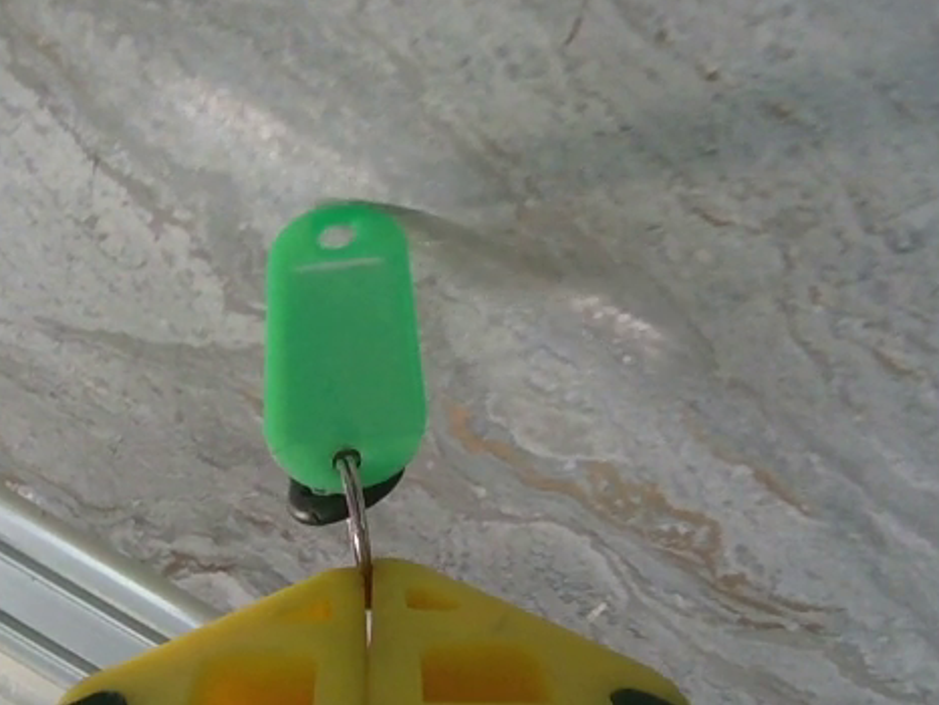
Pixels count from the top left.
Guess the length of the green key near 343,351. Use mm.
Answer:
49
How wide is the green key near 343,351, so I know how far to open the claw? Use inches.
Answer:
0.9
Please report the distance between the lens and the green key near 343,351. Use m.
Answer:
0.108
